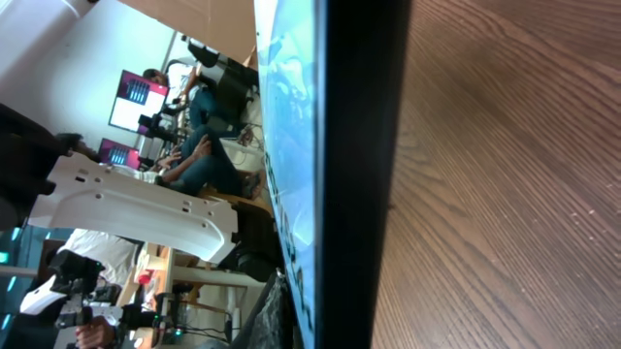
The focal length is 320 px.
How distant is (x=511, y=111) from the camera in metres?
0.310

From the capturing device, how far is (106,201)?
0.307m

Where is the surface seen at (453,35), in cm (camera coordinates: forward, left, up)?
(40.3, -18.8, 17.7)

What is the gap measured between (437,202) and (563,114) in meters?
0.140

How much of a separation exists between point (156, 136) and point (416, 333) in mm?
2496

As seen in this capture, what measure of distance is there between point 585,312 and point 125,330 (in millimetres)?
1482

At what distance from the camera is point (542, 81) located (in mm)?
294

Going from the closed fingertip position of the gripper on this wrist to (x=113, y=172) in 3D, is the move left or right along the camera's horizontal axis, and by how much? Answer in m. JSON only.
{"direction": "left", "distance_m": 0.202}

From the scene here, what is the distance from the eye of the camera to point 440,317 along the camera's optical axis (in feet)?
1.017

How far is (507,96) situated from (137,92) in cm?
262.0

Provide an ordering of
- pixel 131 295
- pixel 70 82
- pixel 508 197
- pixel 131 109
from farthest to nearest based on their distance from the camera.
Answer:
1. pixel 70 82
2. pixel 131 109
3. pixel 131 295
4. pixel 508 197

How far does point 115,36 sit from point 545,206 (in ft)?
12.825

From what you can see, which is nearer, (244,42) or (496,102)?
(496,102)

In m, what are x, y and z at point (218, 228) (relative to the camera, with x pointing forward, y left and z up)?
(0.368, 0.104, -0.065)

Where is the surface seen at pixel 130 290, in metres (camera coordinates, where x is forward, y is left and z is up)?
(1.734, 0.984, -0.652)

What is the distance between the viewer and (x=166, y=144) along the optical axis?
2462 mm

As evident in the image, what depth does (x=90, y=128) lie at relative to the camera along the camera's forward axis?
10.908ft

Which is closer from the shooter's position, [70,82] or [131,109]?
[131,109]

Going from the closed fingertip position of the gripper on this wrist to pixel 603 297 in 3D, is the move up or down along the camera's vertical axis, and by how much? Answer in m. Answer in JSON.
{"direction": "down", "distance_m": 0.052}

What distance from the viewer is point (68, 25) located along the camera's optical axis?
0.195m

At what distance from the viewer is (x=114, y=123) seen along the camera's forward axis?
2.431 m

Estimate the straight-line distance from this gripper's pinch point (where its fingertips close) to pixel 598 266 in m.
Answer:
0.249

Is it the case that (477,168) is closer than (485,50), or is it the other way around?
(477,168)

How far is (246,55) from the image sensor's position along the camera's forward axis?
2.630 ft

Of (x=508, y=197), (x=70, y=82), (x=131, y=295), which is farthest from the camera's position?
(x=70, y=82)

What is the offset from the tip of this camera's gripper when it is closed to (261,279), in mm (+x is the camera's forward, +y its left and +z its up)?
(318, 61, -105)
